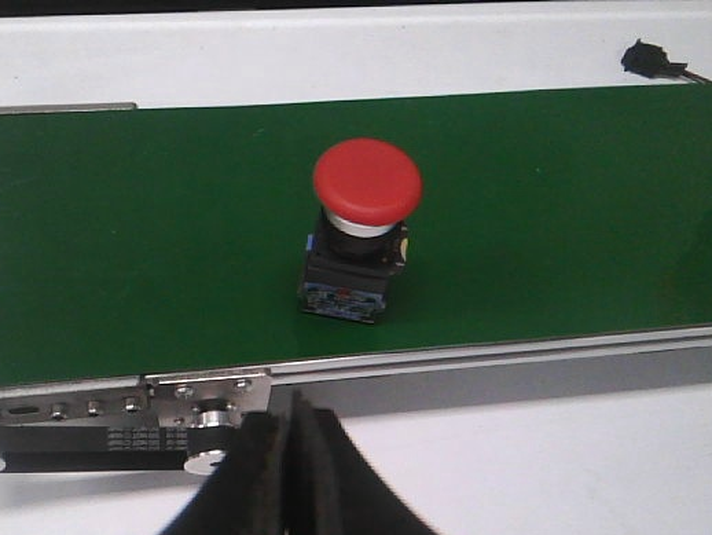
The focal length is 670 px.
How wide is the red button at pixel (x=366, y=179), for grasping purposes? approx. 3.7 cm
